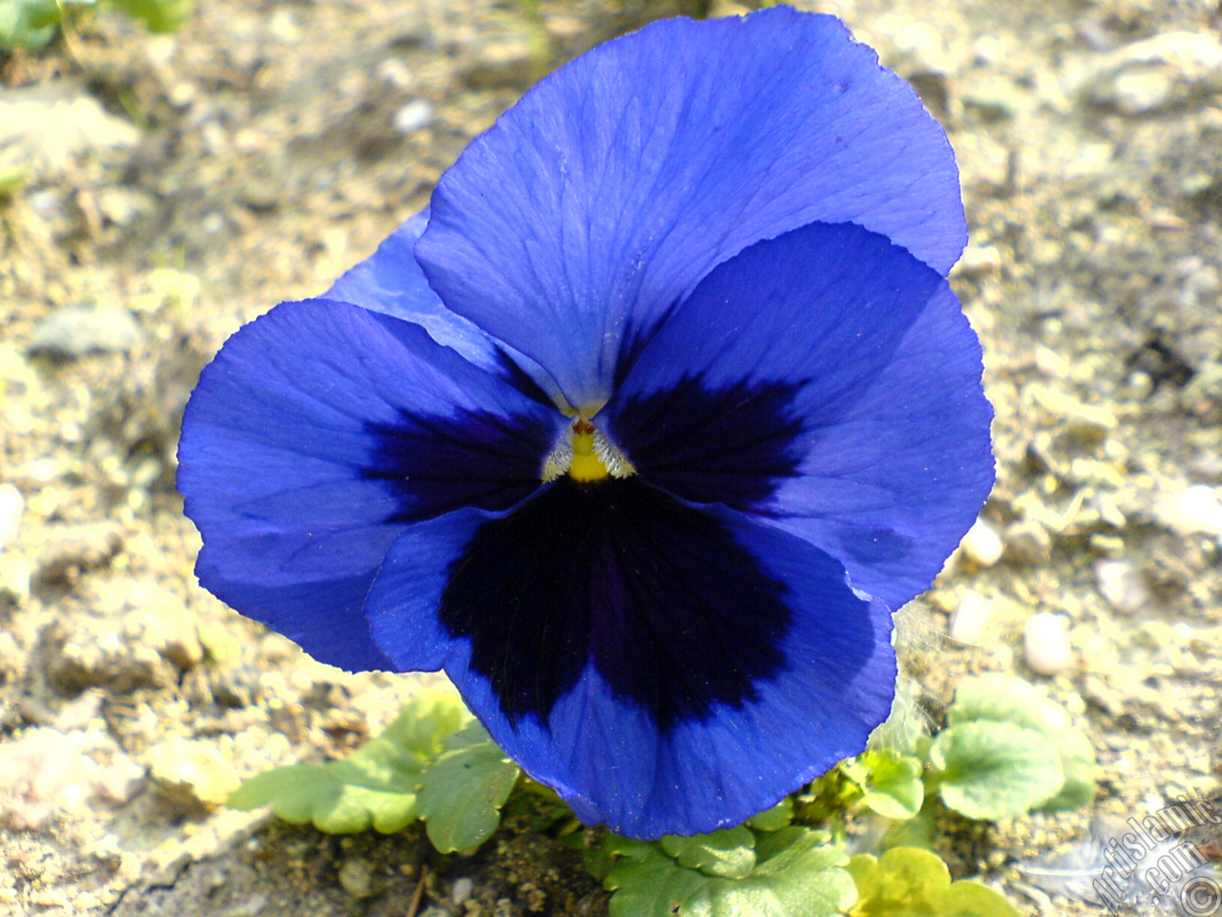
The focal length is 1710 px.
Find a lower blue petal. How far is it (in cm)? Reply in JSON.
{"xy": [642, 650], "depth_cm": 14.1}
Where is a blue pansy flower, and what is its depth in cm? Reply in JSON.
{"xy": [624, 423], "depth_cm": 14.2}
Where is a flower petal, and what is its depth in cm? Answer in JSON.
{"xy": [680, 182], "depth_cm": 13.2}
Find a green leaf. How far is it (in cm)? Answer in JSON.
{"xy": [363, 776], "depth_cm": 18.1}
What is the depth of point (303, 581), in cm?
14.1
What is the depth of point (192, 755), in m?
0.200
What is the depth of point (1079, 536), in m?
0.220
